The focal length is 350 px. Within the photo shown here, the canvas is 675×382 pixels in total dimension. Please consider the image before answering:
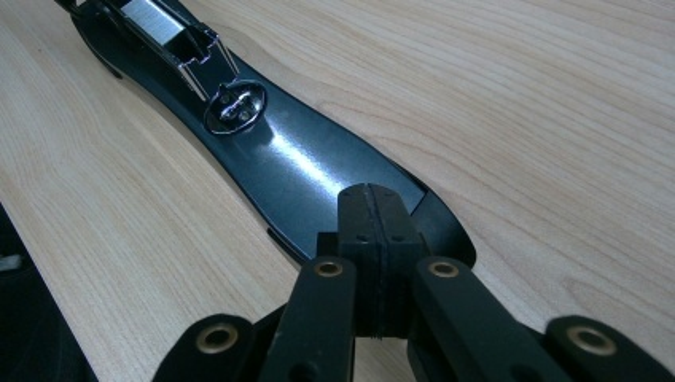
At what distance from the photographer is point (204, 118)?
14.2cm

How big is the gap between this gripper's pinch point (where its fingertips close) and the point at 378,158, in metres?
0.024

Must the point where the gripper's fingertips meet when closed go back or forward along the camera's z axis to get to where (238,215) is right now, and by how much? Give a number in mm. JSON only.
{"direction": "forward", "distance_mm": 29}

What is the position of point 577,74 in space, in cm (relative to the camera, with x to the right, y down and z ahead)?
(10.2, -4.9, 14.5)

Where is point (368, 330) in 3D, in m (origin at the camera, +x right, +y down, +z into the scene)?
(0.007, 0.030, 0.075)

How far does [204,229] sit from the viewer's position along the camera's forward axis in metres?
0.141

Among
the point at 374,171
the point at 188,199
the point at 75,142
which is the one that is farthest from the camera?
the point at 75,142

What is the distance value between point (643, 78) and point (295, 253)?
15.5 cm

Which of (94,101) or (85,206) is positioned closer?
(85,206)

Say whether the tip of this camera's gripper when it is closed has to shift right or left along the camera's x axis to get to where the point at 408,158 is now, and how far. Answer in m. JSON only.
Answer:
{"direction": "right", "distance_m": 0.020}

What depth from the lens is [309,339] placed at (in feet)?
0.166

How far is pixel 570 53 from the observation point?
0.150m

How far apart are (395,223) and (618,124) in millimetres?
114

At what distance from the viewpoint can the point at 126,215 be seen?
0.150 meters

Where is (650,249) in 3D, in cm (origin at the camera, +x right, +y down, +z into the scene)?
(10.3, 1.9, 11.3)

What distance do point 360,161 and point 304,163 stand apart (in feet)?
0.068

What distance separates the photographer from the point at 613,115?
13.5 cm

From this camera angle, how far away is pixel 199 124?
0.144 m

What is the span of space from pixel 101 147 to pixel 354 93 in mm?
126

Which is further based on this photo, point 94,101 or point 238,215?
point 94,101

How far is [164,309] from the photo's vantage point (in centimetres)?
12.9

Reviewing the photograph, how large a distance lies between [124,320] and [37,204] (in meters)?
0.079

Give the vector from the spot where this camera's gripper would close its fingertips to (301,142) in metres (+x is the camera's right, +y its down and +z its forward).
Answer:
(-0.022, -0.025, 0.021)

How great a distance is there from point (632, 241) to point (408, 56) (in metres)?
0.114

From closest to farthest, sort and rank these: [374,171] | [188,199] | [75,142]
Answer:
[374,171] < [188,199] < [75,142]

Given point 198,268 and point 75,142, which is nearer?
point 198,268

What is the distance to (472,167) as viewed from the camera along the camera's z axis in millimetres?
135
